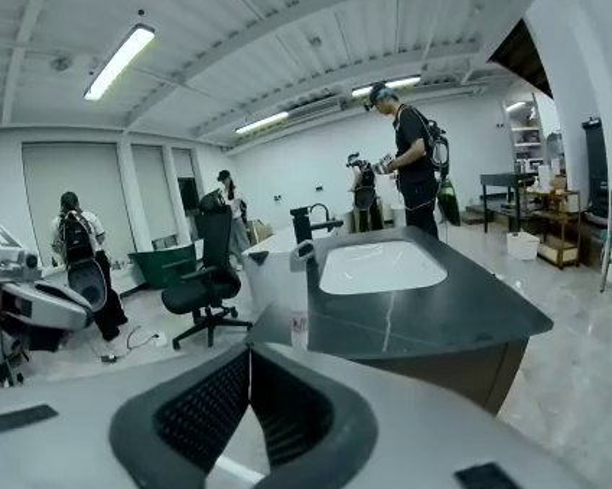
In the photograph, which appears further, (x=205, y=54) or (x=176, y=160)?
(x=176, y=160)

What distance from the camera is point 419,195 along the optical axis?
1607mm

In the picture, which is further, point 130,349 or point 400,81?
point 400,81

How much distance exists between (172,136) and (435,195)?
424.4 centimetres

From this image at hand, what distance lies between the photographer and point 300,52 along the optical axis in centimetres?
238.5

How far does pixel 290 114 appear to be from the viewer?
13.255 ft

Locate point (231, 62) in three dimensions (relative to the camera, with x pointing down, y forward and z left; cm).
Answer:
(-236.8, 218.9, 84.2)

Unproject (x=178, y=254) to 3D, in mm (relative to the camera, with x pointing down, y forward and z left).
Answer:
(176, 3009, 1972)

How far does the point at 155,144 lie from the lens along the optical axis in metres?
3.202

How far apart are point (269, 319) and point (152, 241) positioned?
12.832 feet

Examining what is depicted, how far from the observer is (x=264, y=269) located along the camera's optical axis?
1782 millimetres

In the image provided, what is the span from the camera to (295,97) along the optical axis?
331.9 centimetres

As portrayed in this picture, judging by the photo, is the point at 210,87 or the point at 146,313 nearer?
the point at 146,313

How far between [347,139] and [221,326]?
4398 mm

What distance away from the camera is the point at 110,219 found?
249.0 centimetres

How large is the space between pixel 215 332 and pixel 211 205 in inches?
41.70

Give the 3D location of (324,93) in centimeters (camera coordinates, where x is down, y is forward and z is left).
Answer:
(-289.0, 374.3, -46.4)

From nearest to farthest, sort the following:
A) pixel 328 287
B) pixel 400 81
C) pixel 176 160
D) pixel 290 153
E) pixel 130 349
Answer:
1. pixel 328 287
2. pixel 130 349
3. pixel 400 81
4. pixel 176 160
5. pixel 290 153

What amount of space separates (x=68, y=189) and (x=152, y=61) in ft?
6.940

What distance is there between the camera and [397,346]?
288 millimetres

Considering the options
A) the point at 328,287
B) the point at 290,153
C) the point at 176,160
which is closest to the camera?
the point at 328,287

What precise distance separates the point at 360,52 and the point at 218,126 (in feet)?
9.241

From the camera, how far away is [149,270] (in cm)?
269.0
